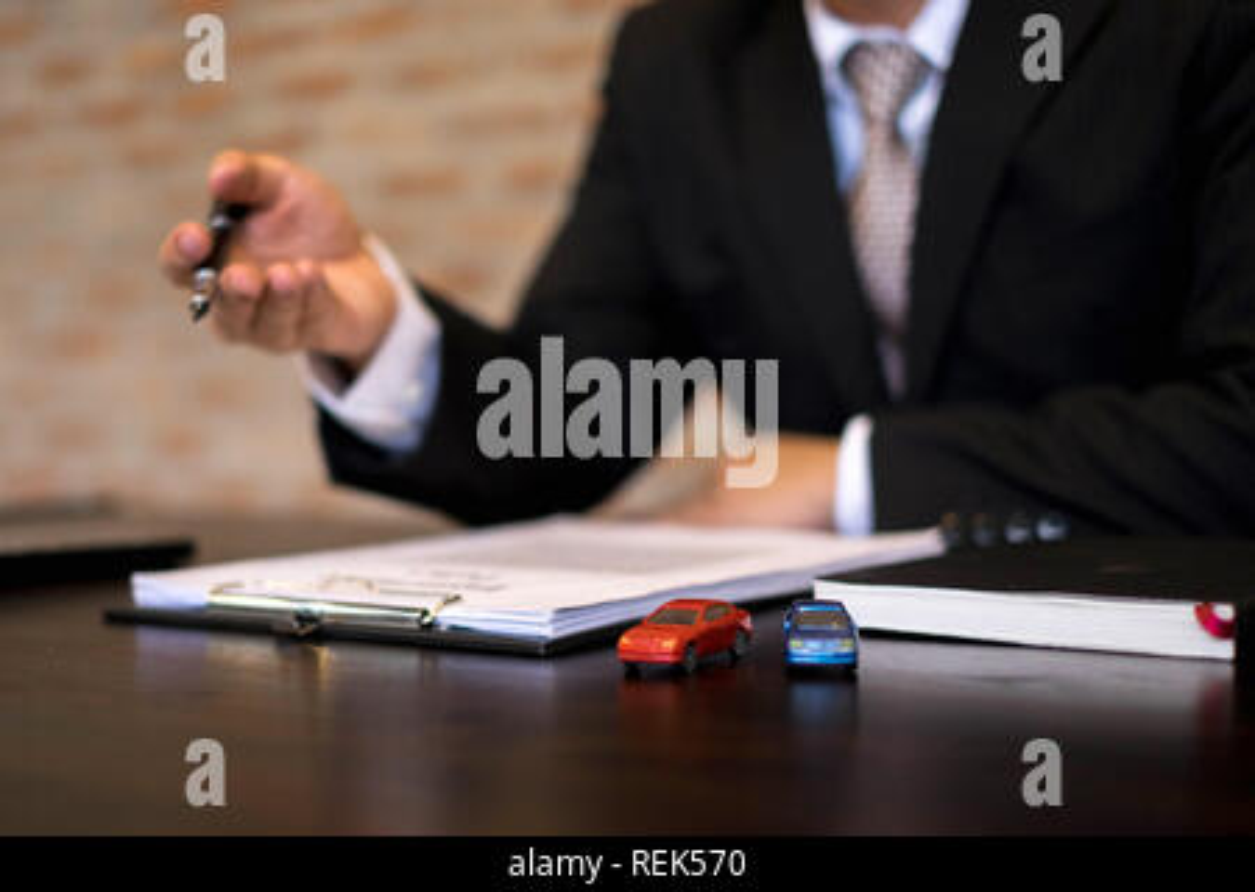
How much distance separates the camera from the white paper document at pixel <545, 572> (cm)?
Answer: 81.0 cm
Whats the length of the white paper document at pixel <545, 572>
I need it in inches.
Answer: 13.0 in
